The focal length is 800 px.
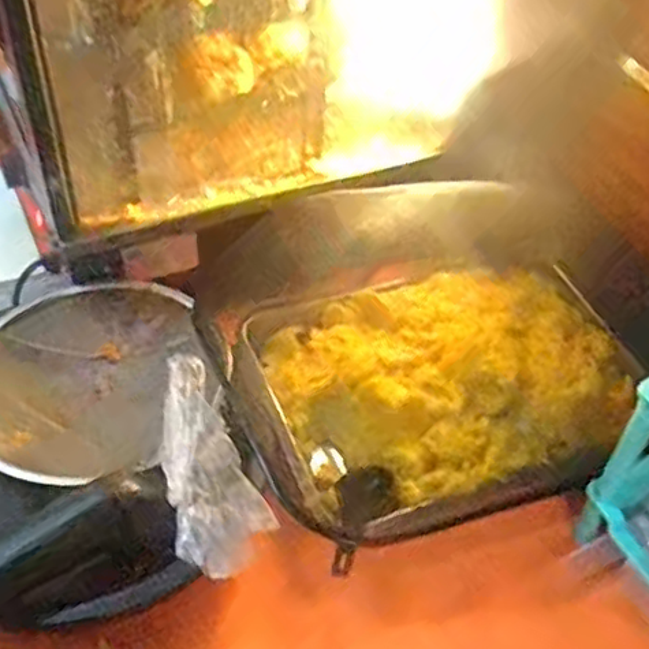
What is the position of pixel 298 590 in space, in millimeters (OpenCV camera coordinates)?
(-20, 211, 619)

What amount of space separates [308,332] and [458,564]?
11.94 inches

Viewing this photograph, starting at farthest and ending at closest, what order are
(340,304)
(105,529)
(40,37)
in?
(340,304) → (40,37) → (105,529)

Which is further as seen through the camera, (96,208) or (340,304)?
(340,304)

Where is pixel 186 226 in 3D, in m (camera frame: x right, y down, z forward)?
(-0.140, -0.100, 0.816)

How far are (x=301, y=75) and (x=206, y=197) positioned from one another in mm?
151

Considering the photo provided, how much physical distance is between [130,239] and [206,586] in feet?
1.187

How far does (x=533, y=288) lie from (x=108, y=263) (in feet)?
1.482

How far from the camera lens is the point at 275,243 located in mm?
811

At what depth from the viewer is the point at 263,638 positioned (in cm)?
60.6

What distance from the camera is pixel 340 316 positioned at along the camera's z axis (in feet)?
2.795

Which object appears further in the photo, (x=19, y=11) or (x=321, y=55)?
(x=321, y=55)

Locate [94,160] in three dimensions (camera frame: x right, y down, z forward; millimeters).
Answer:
(-211, -150, 739)

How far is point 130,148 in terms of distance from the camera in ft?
2.468

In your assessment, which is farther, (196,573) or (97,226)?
(97,226)

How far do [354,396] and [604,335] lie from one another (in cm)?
29.4

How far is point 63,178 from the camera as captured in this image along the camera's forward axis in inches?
28.94

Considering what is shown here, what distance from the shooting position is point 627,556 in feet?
2.145

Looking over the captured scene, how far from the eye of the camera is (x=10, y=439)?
691 millimetres

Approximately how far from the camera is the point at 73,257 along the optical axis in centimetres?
78.2

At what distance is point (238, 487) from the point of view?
639 millimetres

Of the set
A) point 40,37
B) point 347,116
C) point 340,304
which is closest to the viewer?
point 40,37

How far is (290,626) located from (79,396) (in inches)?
11.60
